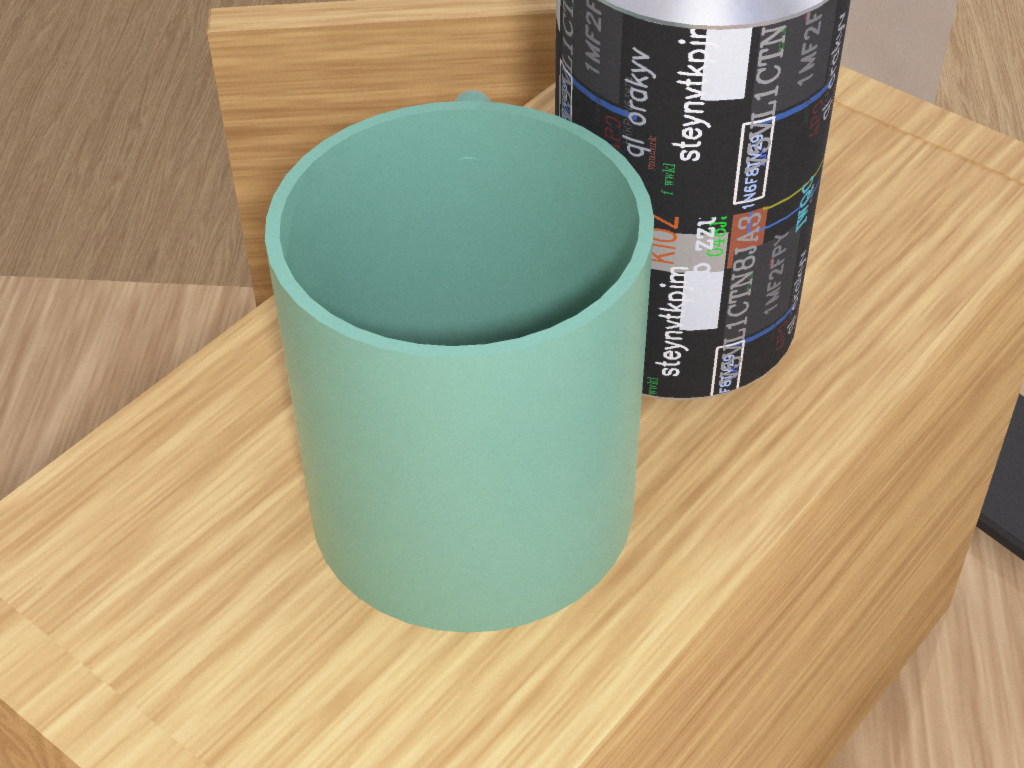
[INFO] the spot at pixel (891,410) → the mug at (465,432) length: 5.7 inches
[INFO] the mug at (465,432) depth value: 12.4 inches
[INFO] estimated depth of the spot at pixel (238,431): 16.1 inches
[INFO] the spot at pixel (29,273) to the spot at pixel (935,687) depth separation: 54.9 inches
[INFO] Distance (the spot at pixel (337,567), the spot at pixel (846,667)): 8.6 inches
